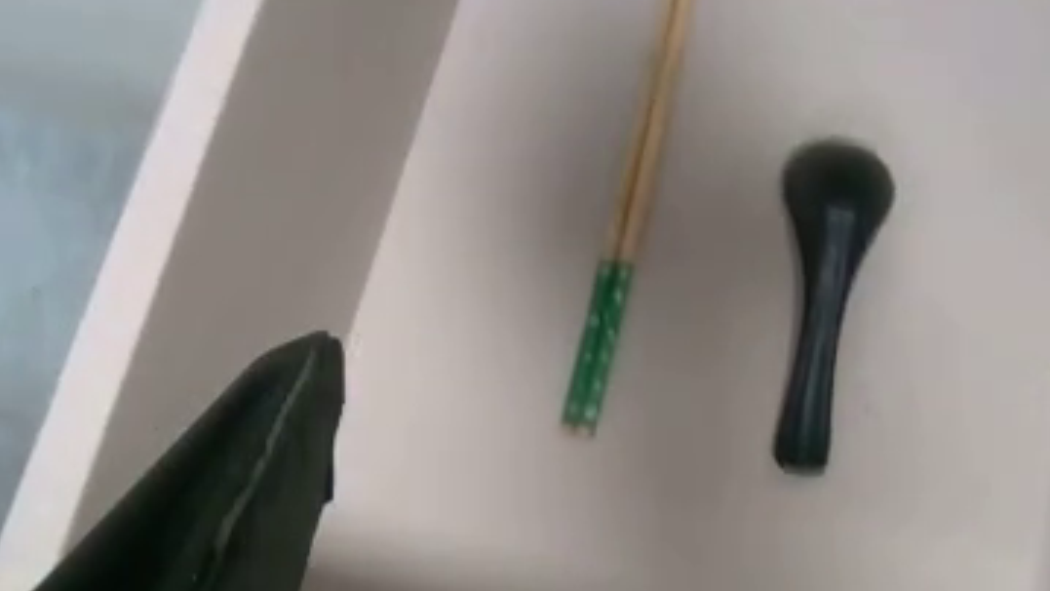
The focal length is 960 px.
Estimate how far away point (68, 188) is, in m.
0.923
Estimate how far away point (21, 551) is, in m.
0.251
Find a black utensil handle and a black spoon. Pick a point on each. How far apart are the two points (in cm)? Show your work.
Black utensil handle: at (802, 440), depth ≈ 39.7 cm
Black spoon: at (835, 182), depth ≈ 40.3 cm
Gap across the image ≈ 10.9 cm
Depth gap = 40.3 - 39.7 = 0.6 cm
Straight-line distance = √(gap across the image² + depth gap²) = √(10.9² + 0.6²) = 10.9 cm
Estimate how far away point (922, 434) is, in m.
0.420
